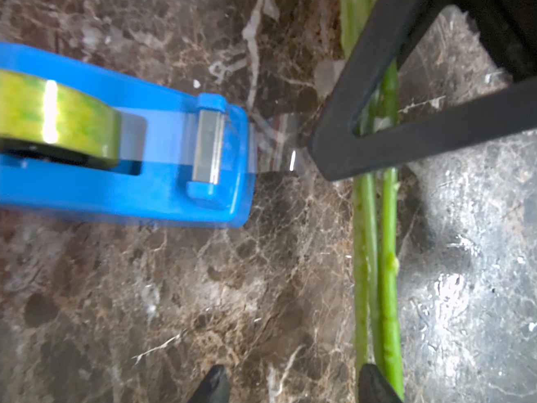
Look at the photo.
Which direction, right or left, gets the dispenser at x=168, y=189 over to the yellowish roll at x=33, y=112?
left
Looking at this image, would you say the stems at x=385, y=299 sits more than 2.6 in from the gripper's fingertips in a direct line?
no
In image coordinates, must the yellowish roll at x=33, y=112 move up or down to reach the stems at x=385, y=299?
down
